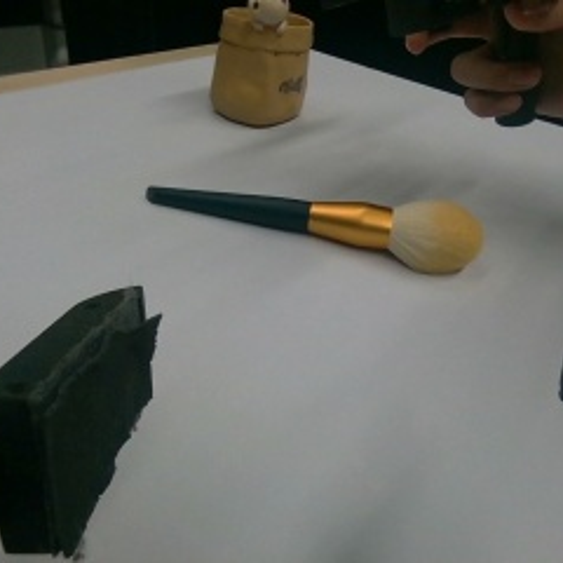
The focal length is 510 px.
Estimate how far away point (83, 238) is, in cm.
26.4
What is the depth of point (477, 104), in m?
0.310
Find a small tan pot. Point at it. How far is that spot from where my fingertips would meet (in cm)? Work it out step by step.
Where the fingertips would meet: at (355, 315), depth: about 11.4 cm
Small tan pot: at (261, 69), depth: about 39.1 cm
Ahead = object depth - fingertip depth = 39.1 - 11.4 = 27.7 cm
Right of the fingertips: about -4.9 cm
Down from the fingertips: about -17.1 cm
Distance = sqrt(ahead^2 + right^2 + down^2) = sqrt(27.7^2 + (-4.9)^2 + (-17.1)^2) = 32.9 cm
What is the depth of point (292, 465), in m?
0.180
